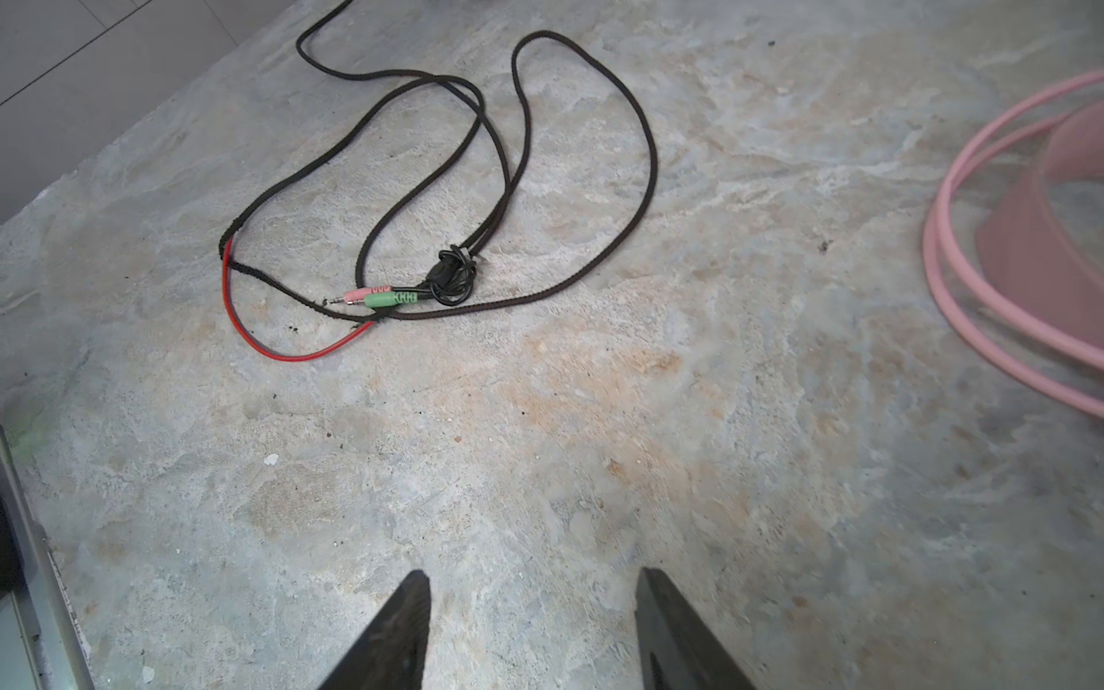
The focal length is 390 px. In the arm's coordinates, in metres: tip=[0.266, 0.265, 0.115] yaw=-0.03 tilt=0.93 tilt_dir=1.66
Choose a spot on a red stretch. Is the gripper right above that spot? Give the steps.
Red stretch: at (263, 349)
Spot straight below the gripper: (563, 584)
Error right in the image ≈ -0.199 m
Error up in the image ≈ 0.136 m
Image right, in the arm's axes = (cos(yaw), sin(yaw)) = (cos(-0.03), sin(-0.03)) = (1.000, -0.030)
Image up, in the arm's axes = (-sin(yaw), cos(yaw)) = (0.030, 1.000)
Move = error right * image right + error up * image up = -0.199 * (1.000, -0.030) + 0.136 * (0.030, 1.000) = (-0.195, 0.142) m
Goal = tip + move = (0.266, 0.265) + (-0.195, 0.142) = (0.071, 0.407) m
Length of the move = sqrt((-0.195)^2 + 0.142^2) = 0.241 m
Lined up (within 0.02 m)? 0.241 >= 0.02, so no
